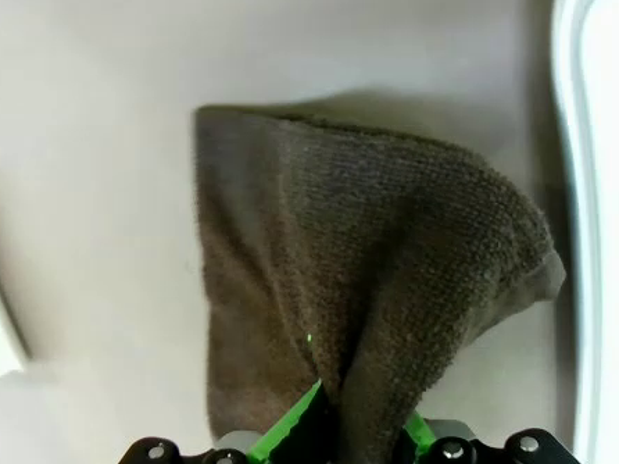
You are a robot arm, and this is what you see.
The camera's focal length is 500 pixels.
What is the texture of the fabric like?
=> It has a nubby, looped texture like terry towelling.
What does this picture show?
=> A gripper with bright green fingertips is pinching a brown cloth on a light-coloured surface.
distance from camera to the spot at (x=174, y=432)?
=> 25.3cm
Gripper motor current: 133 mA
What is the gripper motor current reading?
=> 133 mA
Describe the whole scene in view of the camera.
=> A dark brown cloth lies on a pale, plain surface, with part of it bunched up between the green-tipped fingers of a gripper at the bottom. The smooth white edge of some object runs down the right side, and a small piece of something white shows at the left edge.
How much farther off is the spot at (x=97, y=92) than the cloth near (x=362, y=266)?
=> 7.6cm
